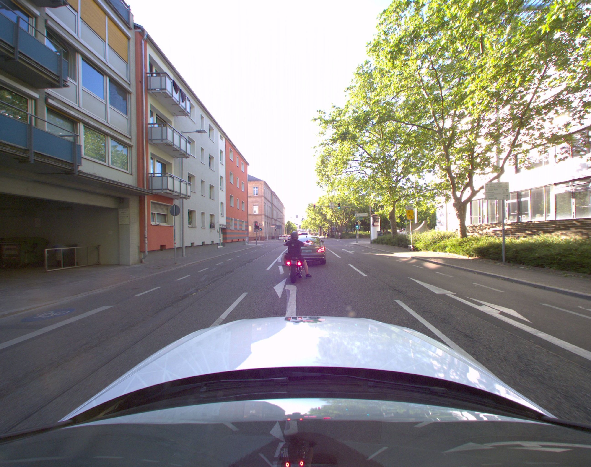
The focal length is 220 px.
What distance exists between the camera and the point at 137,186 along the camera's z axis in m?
11.6

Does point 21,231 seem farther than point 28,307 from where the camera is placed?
Yes

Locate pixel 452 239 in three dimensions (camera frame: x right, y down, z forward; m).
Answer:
(9.65, 0.45, 13.99)

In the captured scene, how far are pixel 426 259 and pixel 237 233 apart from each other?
22.2 m

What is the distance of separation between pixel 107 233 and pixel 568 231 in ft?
85.4

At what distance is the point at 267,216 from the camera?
51160 mm

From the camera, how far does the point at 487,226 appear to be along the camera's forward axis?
806 inches

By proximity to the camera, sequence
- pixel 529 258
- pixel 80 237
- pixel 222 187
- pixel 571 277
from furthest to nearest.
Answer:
pixel 222 187, pixel 80 237, pixel 529 258, pixel 571 277

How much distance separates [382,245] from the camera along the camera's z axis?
2321 cm

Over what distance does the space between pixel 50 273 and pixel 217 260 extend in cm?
690

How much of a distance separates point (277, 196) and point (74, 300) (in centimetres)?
6723

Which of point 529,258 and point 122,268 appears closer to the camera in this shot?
point 529,258

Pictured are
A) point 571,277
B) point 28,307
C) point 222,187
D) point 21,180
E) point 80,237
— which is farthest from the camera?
point 222,187

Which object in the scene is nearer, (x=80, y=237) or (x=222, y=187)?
(x=80, y=237)

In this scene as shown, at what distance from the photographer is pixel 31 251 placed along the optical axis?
10427mm

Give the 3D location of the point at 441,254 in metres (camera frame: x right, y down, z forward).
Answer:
(8.60, 1.33, 13.40)

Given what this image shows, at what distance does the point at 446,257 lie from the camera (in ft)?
40.9

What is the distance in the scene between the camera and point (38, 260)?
35.2ft

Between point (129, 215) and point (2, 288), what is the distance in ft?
17.0

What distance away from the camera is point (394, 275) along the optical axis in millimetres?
7920

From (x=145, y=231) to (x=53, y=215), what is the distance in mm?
4517

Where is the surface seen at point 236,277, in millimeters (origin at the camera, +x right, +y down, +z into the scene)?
(-2354, 1656, 8270)

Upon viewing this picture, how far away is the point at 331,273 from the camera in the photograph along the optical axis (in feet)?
27.2
